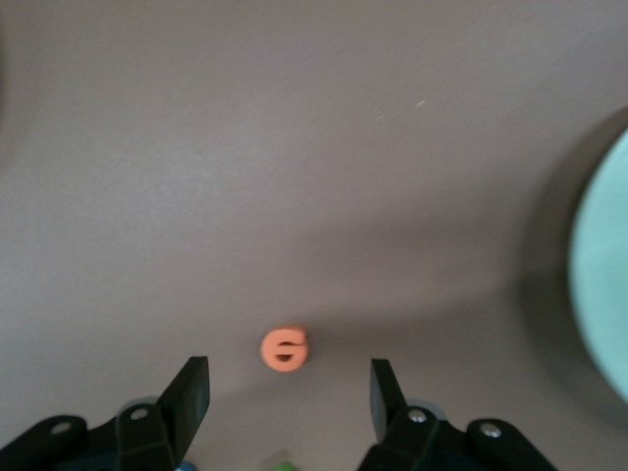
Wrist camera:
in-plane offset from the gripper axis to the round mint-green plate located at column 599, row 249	15.7 cm to the right; 4.9 cm up
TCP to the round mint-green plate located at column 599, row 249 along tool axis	3.4 cm
